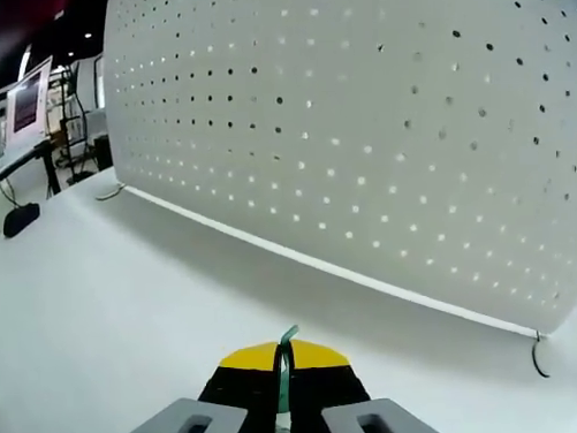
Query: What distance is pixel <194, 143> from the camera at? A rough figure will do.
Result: About 25 cm.
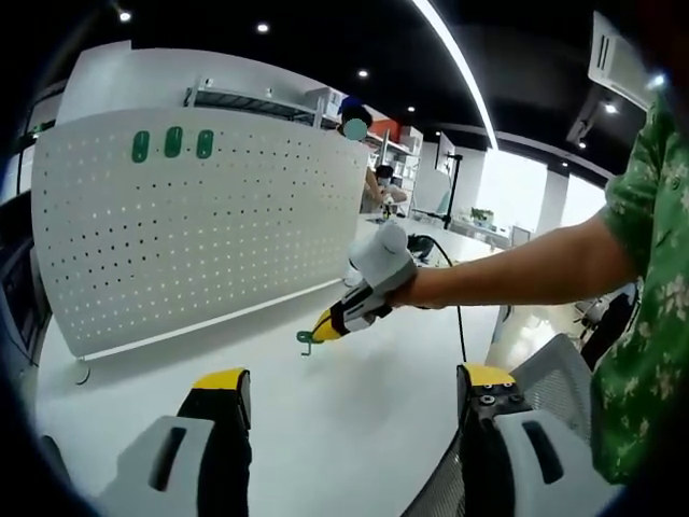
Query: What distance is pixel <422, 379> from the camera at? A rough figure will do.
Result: About 33 cm.
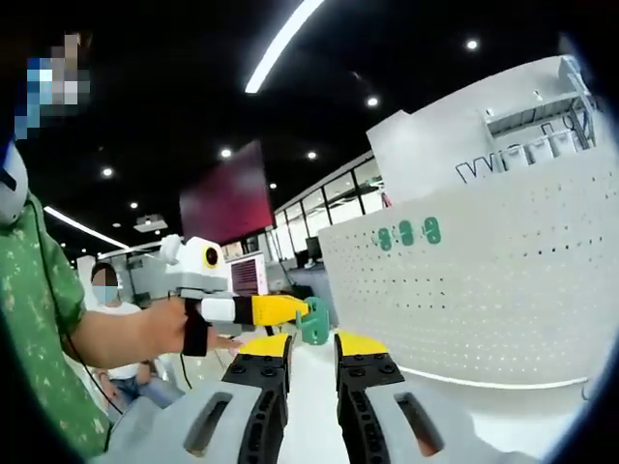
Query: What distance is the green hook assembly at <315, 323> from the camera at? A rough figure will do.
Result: About 17 cm.
